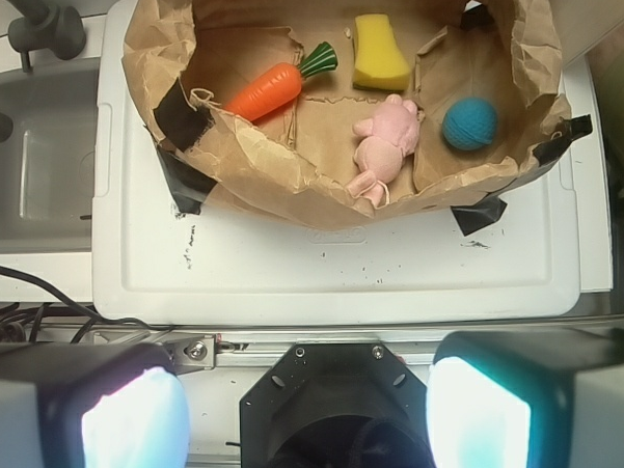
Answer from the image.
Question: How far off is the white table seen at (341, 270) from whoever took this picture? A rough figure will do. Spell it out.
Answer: Twenty-eight centimetres.

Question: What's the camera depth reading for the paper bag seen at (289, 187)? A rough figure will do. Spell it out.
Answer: Seventeen centimetres.

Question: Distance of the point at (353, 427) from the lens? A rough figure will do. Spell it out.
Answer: Twenty centimetres.

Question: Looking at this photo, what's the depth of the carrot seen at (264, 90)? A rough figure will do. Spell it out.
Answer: Twenty-seven centimetres.

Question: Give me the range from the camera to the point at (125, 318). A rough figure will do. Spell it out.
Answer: Twenty-eight centimetres.

